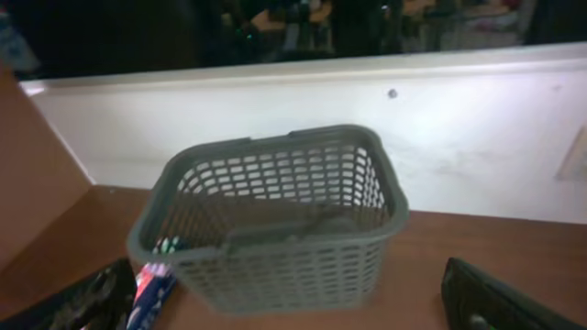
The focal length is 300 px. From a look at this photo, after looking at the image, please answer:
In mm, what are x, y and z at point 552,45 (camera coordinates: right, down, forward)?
(443, -201, 499)

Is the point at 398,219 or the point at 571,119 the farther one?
the point at 571,119

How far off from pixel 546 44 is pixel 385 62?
0.26 metres

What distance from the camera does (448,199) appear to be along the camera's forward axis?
73.1cm

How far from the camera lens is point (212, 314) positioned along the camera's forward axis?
63.8 cm

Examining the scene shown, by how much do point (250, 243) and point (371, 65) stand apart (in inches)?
19.35

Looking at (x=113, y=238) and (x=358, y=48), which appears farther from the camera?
(x=113, y=238)

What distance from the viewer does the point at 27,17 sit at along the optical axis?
2.490 ft

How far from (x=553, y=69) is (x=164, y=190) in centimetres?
71.9

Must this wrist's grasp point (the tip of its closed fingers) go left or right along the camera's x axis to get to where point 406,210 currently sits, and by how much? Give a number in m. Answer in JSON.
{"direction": "right", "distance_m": 0.167}

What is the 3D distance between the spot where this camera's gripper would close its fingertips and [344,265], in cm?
39.9

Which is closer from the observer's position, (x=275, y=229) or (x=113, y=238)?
(x=275, y=229)

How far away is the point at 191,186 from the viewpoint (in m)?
0.66

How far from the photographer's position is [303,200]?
72.9cm

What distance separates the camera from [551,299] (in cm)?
55.7

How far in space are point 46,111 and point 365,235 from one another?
103.9 cm

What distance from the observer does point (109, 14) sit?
0.69 m

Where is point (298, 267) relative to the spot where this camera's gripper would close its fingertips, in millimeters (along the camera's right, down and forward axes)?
(12, 126, 368)

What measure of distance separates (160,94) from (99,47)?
19.9cm

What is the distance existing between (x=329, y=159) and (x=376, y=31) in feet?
0.90

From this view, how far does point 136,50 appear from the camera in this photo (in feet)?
2.41

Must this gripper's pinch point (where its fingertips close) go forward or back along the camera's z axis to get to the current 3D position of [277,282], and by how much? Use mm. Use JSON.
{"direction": "forward", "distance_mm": 408}

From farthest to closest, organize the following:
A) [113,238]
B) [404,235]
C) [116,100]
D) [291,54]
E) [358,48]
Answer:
[113,238] > [116,100] > [404,235] > [291,54] > [358,48]

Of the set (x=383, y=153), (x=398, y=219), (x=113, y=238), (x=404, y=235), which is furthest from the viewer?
(x=113, y=238)

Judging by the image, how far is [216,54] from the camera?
0.68 m

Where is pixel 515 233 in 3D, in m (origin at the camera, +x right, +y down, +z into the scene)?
(0.516, 0.159, 0.678)

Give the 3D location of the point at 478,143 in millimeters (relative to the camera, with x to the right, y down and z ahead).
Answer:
(392, -43, 618)
